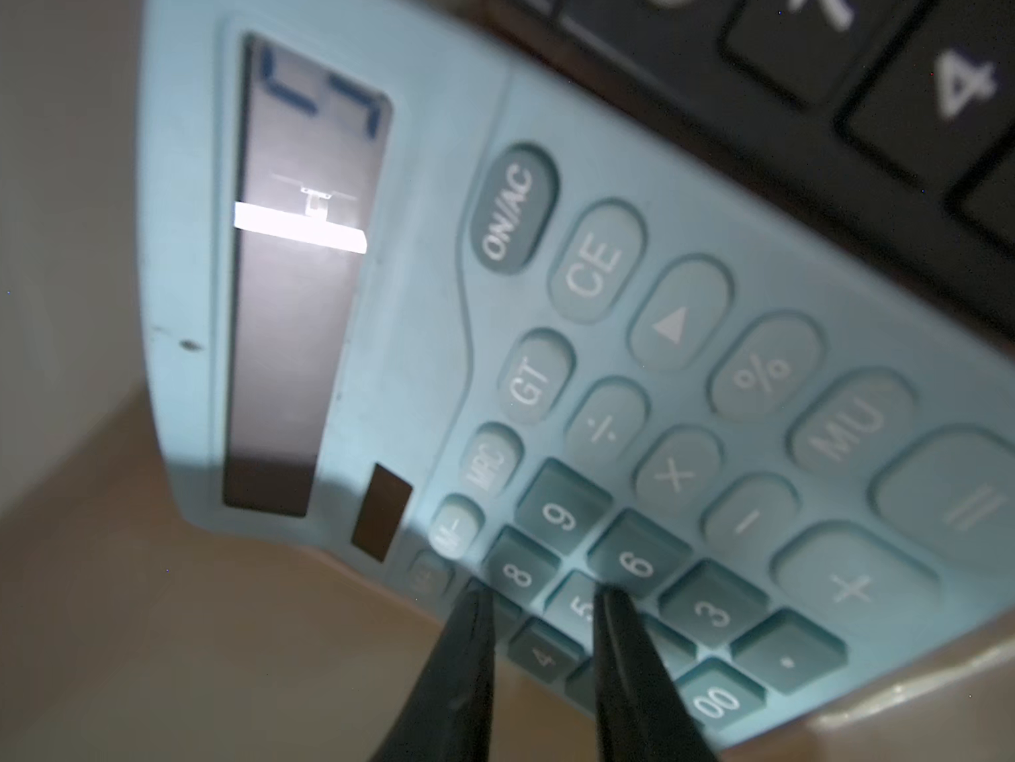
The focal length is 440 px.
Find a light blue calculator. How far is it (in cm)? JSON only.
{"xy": [627, 381], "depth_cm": 6.9}
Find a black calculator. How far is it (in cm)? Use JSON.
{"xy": [969, 104], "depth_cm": 4.8}
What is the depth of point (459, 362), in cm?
7.6
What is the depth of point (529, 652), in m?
0.105
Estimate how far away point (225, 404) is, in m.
0.087
